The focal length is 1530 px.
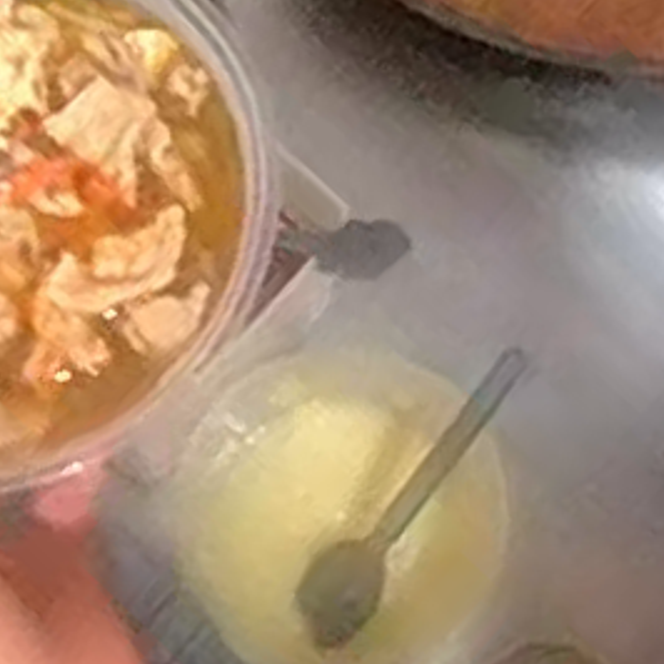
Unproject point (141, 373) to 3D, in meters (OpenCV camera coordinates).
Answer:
(-0.046, 0.010, 0.371)

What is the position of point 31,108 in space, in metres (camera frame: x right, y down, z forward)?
(-0.077, -0.057, 0.388)

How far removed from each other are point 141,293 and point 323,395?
7.82 inches

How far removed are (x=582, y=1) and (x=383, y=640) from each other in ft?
0.80

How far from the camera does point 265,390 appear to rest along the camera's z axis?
0.56 m

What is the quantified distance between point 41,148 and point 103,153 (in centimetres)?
1.6

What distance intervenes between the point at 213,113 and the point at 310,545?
21.2 cm

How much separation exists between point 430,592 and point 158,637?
0.322 ft

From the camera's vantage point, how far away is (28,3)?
0.40 metres

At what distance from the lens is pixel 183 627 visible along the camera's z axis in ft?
1.75

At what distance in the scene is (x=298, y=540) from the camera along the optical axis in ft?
1.82

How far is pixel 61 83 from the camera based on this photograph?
1.281ft

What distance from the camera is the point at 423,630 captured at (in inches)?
21.81

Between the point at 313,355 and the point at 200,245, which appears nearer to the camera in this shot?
the point at 200,245

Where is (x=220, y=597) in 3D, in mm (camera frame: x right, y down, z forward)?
(-38, 91, 541)

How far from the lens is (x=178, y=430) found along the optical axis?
1.803 ft

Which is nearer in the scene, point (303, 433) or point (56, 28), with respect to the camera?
point (56, 28)

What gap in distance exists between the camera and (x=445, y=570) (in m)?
0.56

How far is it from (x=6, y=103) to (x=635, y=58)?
0.28m

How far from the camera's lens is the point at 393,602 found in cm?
55.5
